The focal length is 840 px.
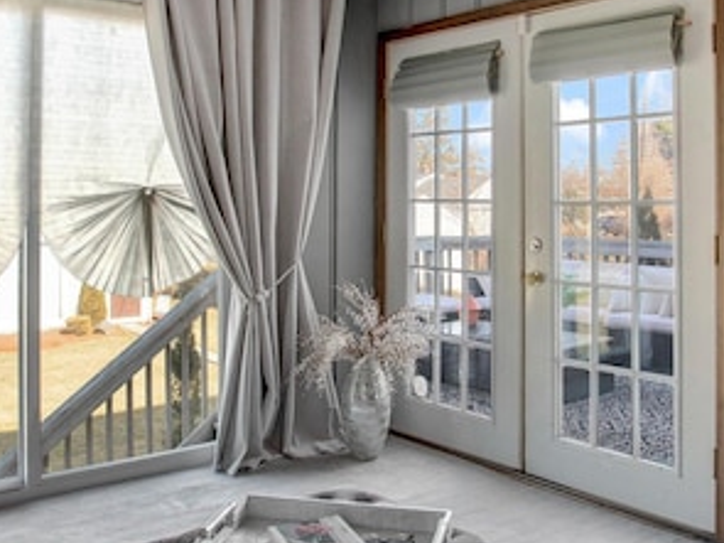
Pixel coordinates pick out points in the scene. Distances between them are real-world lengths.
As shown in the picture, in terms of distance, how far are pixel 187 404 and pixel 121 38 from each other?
5.62 ft

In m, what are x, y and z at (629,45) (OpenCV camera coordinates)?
(1.02, -0.86, 3.08)

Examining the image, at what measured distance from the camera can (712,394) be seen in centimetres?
298

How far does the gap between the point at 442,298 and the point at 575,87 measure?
125 cm

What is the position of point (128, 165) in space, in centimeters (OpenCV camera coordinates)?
(-101, -47, 371)

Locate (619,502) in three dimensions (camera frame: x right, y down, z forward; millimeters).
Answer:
(1019, 902, 3302)

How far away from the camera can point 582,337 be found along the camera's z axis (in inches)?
136

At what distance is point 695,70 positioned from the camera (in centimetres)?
294

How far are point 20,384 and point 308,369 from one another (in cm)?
125

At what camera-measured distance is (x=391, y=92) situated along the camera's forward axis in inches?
167

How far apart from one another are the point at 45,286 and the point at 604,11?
2.57 metres

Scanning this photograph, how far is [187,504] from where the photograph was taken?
3450 mm

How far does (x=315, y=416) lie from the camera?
4190 millimetres

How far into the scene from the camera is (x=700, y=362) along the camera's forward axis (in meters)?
3.01

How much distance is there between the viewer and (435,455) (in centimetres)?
409

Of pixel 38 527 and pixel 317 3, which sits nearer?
pixel 38 527

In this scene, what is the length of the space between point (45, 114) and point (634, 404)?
8.70 feet

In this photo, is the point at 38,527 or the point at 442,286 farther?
the point at 442,286

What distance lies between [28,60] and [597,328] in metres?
2.57

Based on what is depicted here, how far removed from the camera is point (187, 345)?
4072 millimetres

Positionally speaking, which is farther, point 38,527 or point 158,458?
point 158,458
